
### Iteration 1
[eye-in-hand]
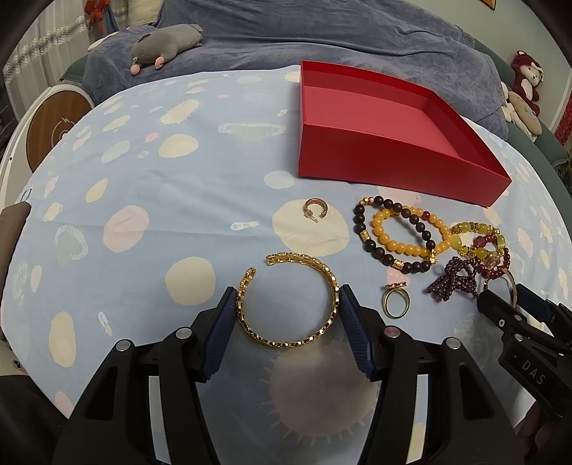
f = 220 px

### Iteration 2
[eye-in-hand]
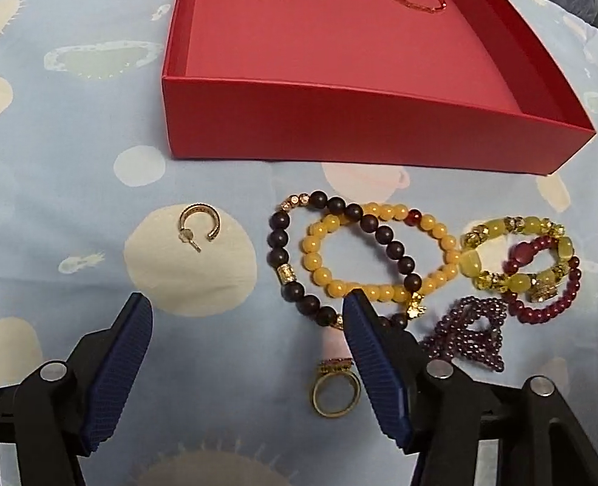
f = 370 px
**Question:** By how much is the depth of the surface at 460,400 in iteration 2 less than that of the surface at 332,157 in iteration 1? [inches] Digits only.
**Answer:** 3.4

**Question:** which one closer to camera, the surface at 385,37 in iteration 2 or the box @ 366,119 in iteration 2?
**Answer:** box @ 366,119 in iteration 2

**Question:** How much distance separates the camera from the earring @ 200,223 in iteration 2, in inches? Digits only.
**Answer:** 6.0

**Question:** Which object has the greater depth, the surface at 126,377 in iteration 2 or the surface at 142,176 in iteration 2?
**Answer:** surface at 142,176 in iteration 2

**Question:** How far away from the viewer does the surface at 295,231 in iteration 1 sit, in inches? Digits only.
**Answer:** 5.9

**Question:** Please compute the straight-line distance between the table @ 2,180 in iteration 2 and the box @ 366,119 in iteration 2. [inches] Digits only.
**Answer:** 6.8

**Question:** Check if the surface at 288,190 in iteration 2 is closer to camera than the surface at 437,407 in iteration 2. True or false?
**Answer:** False.

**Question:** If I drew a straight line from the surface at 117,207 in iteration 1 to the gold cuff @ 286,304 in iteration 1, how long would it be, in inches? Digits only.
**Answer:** 6.6

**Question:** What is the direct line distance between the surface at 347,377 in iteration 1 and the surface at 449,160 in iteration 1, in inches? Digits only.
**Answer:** 7.1

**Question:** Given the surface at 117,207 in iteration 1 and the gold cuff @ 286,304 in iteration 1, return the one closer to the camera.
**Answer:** gold cuff @ 286,304 in iteration 1

